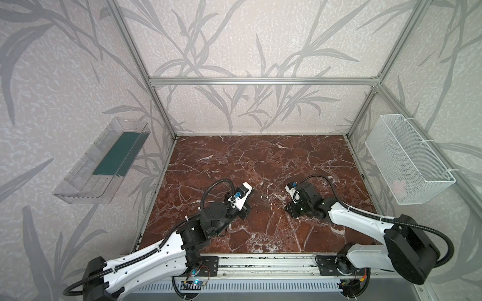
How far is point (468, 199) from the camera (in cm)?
56.4
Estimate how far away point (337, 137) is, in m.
1.236
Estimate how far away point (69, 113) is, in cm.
57.0
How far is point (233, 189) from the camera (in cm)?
55.3
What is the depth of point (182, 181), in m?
1.014
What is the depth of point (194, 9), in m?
0.746
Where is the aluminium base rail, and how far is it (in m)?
(232, 267), 0.767 m
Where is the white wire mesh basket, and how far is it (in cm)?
(418, 180), 62.0 cm
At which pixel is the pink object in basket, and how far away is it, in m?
(398, 184), 0.752 m
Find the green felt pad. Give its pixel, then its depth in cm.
(122, 154), 65.5 cm
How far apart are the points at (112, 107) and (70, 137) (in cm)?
21.6
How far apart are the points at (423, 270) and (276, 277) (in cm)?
49.5
